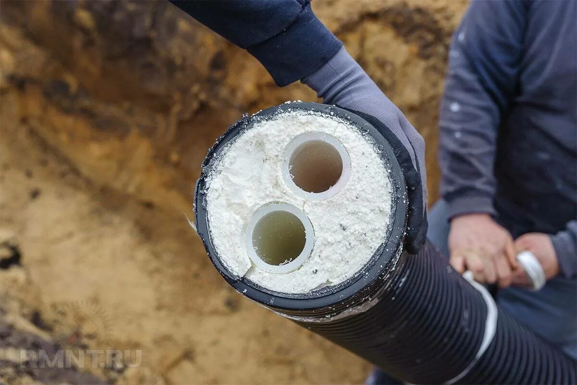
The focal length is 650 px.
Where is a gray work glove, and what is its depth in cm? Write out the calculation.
Location: (387, 121)
Edges: (335, 56), (425, 236)
Size in the image = √((425 - 335)² + (236 - 56)²) = 201 px
Real size ≈ 19.3 cm
Distance from the camera = focal length · real size / size in the image = 650 · 19.3 / 201 = 62.4 cm
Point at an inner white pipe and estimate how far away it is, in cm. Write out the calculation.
Location: (279, 237)
Edges: (276, 273), (282, 203)
Size in the image = √((282 - 276)² + (273 - 203)²) = 70 px
Real size ≈ 6.2 cm
Distance from the camera = focal length · real size / size in the image = 650 · 6.2 / 70 = 57.6 cm
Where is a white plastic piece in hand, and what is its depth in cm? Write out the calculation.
Location: (532, 269)
Edges: (522, 251), (542, 288)
Size in the image = √((542 - 522)² + (288 - 251)²) = 42 px
Real size ≈ 5.1 cm
Distance from the camera = focal length · real size / size in the image = 650 · 5.1 / 42 = 78.9 cm
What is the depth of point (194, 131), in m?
1.129
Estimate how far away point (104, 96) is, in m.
1.161
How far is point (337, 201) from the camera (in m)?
0.560
